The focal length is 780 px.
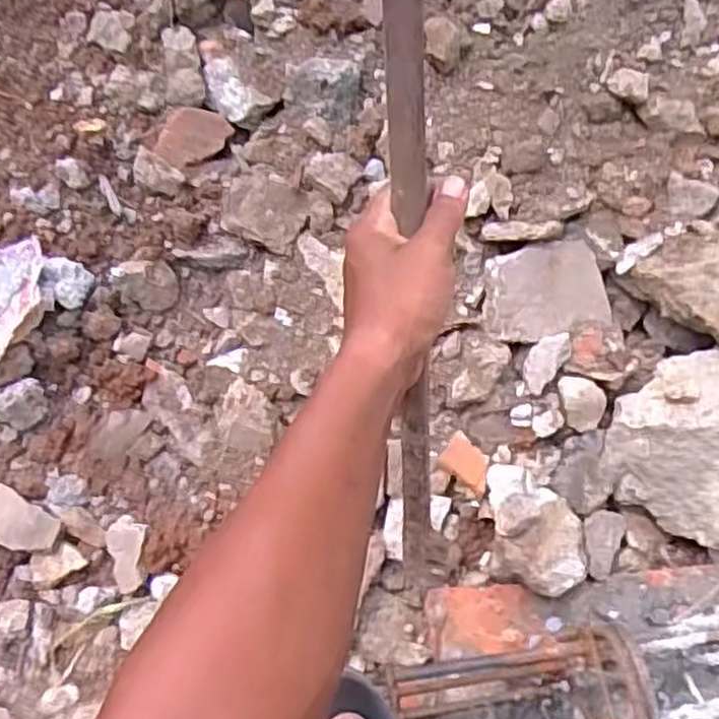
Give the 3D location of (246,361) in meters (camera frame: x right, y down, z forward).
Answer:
(-0.122, 0.002, 0.841)

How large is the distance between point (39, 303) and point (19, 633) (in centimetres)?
32.3

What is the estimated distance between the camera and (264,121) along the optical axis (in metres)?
0.872

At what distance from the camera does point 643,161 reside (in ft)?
2.677

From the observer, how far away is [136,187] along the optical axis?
841 mm

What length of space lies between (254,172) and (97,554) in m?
0.428

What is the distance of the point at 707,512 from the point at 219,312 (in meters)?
0.544

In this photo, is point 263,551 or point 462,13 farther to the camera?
point 462,13

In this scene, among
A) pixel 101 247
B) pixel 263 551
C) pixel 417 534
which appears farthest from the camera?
pixel 101 247

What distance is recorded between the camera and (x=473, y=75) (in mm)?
851

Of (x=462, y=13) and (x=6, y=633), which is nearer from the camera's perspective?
(x=6, y=633)

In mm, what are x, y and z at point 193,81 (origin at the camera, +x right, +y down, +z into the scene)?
(-177, -295, 848)

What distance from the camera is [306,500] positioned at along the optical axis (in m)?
0.371

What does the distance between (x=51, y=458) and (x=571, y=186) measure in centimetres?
59.5

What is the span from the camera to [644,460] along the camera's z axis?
2.558 feet

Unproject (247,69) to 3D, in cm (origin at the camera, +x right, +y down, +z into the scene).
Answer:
(-12.1, -31.1, 85.6)

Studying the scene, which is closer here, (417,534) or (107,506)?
(417,534)

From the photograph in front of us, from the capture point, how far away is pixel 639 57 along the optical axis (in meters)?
0.808

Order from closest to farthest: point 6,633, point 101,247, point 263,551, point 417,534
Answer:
1. point 263,551
2. point 417,534
3. point 6,633
4. point 101,247

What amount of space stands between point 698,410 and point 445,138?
382 millimetres

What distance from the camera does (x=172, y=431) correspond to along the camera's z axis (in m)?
0.811

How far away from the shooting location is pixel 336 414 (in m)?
0.404

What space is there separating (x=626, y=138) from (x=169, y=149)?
48.1 cm
